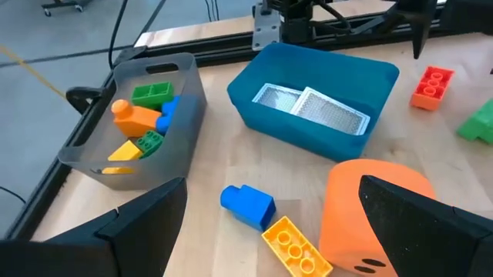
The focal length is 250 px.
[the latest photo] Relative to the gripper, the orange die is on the right.
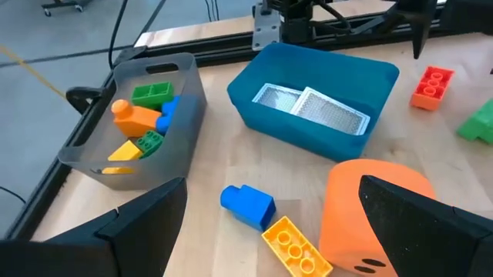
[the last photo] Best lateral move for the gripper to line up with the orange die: right.
